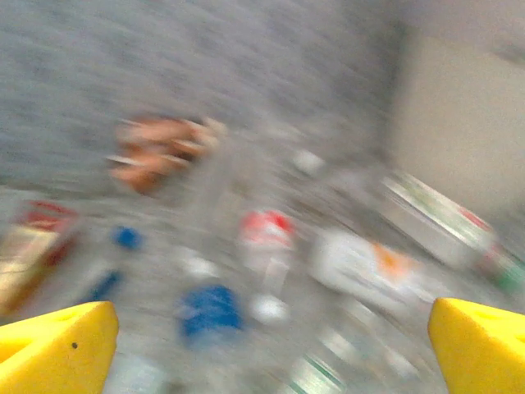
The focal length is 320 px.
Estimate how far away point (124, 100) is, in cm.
50.6
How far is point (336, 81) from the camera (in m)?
0.575
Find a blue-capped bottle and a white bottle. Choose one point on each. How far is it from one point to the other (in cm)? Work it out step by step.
Blue-capped bottle: pixel (209, 310), depth ≈ 32.2 cm
White bottle: pixel (361, 267), depth ≈ 33.8 cm
Gap in the image plane ≈ 16.2 cm
Depth gap = 33.8 - 32.2 = 1.6 cm
Straight-line distance = √(gap in the image plane² + depth gap²) = √(16.2² + 1.6²) = 16.3 cm
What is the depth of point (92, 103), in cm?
49.8
